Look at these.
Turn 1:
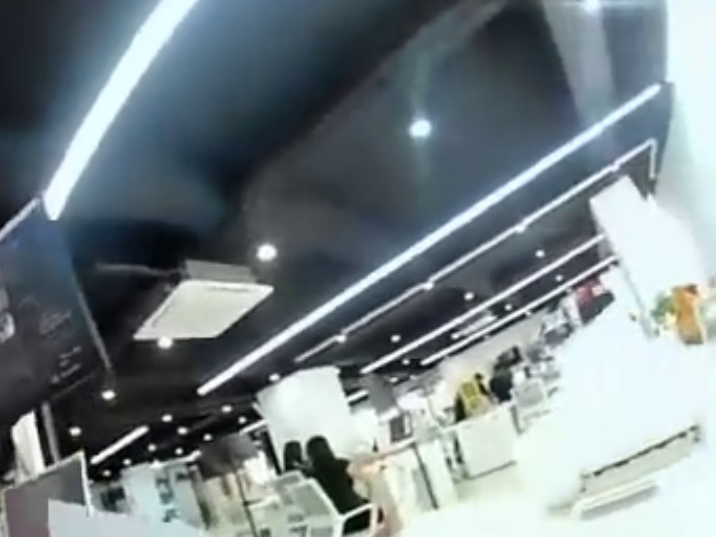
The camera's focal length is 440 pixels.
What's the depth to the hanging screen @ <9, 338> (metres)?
0.63
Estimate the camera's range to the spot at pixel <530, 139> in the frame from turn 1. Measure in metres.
3.99
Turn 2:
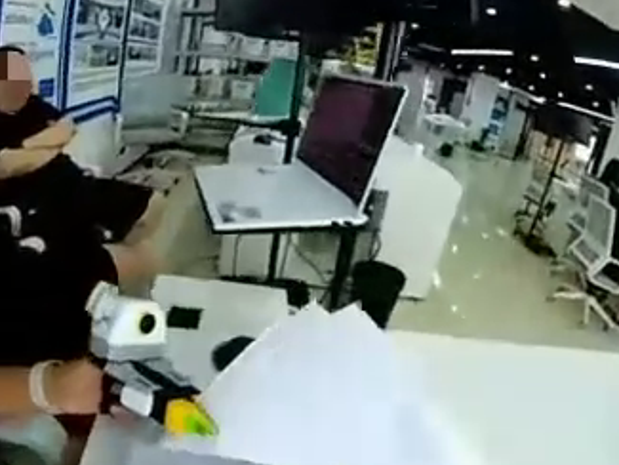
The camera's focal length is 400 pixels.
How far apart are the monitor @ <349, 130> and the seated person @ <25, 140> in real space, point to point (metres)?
1.23
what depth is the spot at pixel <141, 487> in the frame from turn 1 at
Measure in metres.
4.11
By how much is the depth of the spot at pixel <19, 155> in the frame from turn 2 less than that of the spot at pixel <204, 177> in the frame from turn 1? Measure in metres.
1.63
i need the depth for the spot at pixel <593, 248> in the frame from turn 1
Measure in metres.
5.53
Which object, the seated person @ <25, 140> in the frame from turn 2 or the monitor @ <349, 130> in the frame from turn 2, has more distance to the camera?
seated person
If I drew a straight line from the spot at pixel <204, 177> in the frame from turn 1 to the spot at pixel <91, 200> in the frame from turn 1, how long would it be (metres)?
0.77
